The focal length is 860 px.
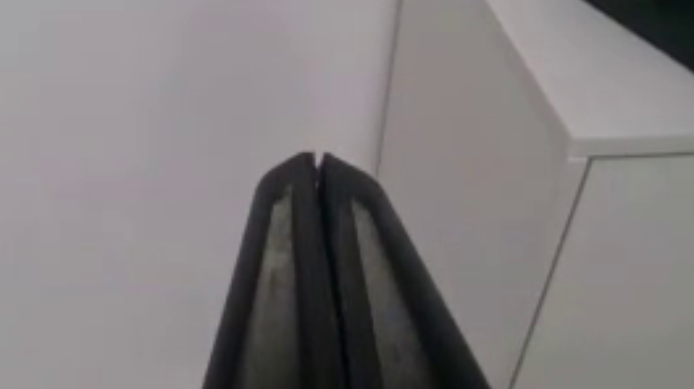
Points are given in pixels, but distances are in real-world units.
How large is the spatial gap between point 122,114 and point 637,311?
0.312m

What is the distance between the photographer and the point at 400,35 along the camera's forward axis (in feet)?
1.622

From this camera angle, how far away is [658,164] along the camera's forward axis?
0.300 meters

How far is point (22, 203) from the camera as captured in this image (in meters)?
0.532

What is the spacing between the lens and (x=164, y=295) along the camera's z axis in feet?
1.996

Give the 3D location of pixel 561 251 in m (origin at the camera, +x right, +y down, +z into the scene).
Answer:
(0.075, 0.021, 0.317)

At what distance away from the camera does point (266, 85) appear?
51.7cm

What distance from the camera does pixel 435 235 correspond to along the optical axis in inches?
17.79

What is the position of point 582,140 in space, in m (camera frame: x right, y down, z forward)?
(0.074, -0.017, 0.288)

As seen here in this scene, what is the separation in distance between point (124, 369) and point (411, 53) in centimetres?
34.5

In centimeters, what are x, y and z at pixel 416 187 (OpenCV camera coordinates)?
(3.6, -0.3, 48.0)

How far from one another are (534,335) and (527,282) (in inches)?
0.97

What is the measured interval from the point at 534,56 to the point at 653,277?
96 mm

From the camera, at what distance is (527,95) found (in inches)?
12.73

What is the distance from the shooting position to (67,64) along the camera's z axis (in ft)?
1.574

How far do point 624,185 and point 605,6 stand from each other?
0.296 feet

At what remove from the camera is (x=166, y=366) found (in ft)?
2.154
